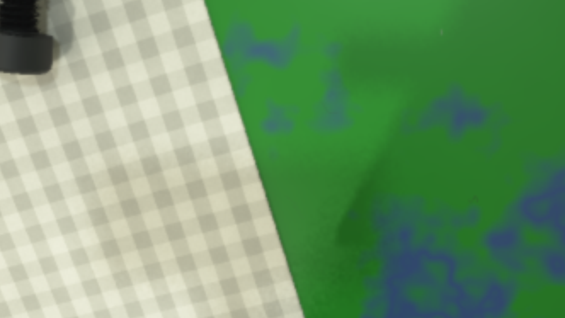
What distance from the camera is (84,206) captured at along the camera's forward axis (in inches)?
7.11

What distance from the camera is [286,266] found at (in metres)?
0.180

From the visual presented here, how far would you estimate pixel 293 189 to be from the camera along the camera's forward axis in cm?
17.6

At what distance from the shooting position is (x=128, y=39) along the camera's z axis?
169 mm

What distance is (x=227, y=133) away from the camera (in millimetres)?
172

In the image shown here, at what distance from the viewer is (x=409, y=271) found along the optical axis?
0.586 ft

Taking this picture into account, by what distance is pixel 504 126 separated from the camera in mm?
167
